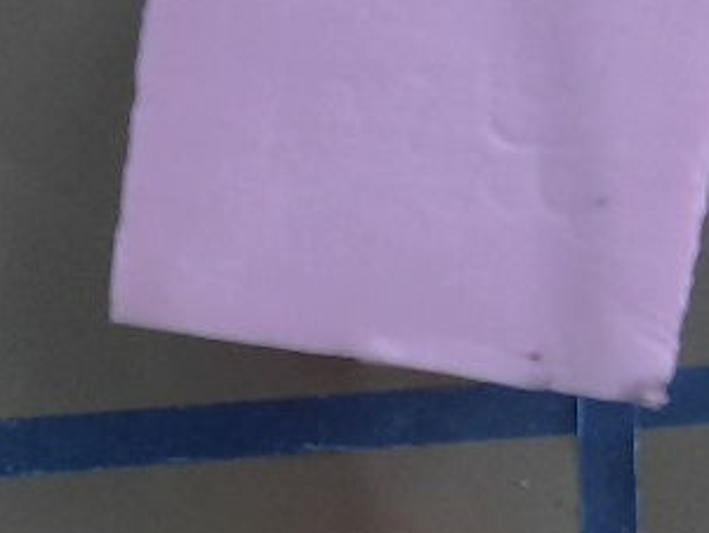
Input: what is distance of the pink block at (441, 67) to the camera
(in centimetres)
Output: It's 11.5 cm away.
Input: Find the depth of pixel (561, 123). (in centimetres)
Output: Maybe 11.7 cm.
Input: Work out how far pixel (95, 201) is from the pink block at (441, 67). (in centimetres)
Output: About 7.7 cm.
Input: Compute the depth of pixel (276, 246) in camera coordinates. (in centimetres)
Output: I'd say 11.6 cm.
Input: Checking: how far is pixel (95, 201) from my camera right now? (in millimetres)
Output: Around 172 mm.
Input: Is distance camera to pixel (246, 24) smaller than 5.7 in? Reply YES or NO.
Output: YES
